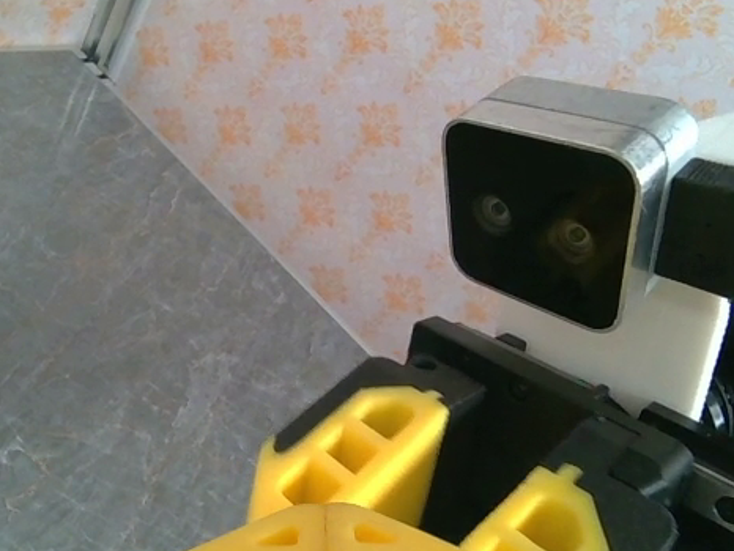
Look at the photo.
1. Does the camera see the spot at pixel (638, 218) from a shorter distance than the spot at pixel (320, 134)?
Yes
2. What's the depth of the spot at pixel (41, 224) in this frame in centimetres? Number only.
50.2
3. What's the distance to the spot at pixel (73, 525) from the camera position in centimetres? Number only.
35.9
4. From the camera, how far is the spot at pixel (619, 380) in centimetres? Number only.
15.3
